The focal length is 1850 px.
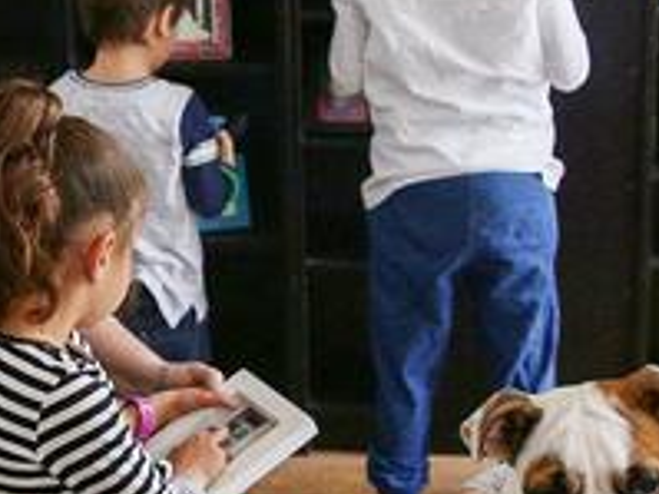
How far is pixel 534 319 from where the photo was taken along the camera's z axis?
3.32 metres

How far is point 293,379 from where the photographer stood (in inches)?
150

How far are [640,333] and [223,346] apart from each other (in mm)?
923

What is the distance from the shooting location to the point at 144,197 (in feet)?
6.34

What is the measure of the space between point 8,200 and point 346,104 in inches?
79.4

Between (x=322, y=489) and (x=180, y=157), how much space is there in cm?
79

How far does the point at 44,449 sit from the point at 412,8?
157 cm

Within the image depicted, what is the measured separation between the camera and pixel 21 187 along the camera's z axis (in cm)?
183

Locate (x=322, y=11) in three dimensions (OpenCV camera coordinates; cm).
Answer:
(-2, -48, 381)

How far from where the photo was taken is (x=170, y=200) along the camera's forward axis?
10.8ft

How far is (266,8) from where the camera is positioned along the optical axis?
396 cm

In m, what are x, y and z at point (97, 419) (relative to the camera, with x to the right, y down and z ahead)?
(-0.24, 0.18, 1.87)

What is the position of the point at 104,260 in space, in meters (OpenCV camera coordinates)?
(-0.23, 0.01, 1.90)

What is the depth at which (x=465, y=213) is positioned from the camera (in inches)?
128

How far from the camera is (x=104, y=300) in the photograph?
6.36 ft

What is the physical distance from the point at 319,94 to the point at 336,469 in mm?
774

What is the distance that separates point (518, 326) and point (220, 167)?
0.61 meters

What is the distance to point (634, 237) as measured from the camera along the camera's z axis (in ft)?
12.2
